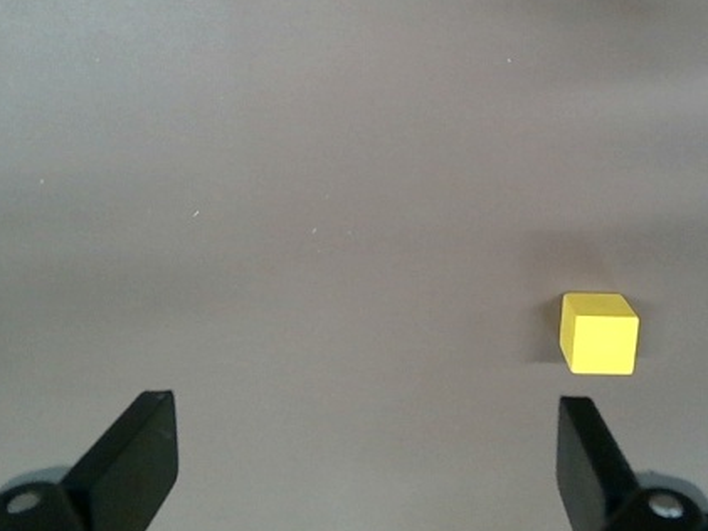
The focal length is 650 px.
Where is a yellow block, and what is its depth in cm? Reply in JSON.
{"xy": [601, 325], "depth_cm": 50.0}
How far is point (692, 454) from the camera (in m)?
0.581
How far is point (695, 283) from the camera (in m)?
0.546
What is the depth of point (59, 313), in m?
0.564
